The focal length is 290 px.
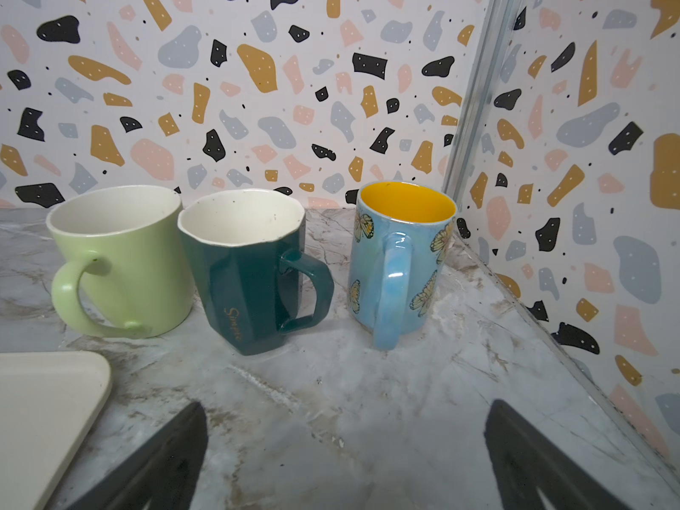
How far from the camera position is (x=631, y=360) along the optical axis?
267 mm

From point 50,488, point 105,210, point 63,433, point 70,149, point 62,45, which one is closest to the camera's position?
point 50,488

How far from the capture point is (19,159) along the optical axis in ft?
1.364

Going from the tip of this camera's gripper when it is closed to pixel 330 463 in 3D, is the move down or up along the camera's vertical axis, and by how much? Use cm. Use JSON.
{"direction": "down", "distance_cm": 7.5}

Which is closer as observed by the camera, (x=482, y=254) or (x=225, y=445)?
(x=225, y=445)

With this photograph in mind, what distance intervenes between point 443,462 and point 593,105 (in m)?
0.357

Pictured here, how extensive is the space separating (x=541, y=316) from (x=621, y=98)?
0.237 m

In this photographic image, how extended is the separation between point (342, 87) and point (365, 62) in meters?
0.045

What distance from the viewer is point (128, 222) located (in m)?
0.252

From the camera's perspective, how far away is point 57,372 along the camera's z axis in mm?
219

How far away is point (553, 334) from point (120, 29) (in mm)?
644

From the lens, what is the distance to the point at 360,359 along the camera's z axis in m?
0.249

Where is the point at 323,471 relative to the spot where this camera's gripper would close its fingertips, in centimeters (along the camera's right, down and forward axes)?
(-1.4, 7.7, 8.5)

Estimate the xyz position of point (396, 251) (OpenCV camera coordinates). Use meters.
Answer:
(0.039, -0.002, 0.199)

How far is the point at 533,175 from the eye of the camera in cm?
36.8

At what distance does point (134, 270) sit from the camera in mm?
208

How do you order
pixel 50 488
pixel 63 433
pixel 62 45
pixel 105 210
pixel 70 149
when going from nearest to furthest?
pixel 50 488 < pixel 63 433 < pixel 105 210 < pixel 62 45 < pixel 70 149

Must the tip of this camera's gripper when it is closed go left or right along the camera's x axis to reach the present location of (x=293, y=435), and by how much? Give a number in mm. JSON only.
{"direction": "left", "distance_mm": 35}

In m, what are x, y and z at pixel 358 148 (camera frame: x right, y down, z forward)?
(0.031, -0.165, 0.473)

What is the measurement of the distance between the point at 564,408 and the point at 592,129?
0.265 metres

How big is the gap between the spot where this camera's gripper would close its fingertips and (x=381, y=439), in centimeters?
12.6

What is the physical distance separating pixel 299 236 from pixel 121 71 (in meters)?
0.382

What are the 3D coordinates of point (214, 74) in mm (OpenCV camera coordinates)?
(-173, -233, 398)

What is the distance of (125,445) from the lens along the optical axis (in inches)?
7.30

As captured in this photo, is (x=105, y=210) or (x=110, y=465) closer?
(x=110, y=465)

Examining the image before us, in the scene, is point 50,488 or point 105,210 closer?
point 50,488

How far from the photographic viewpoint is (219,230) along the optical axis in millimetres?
231
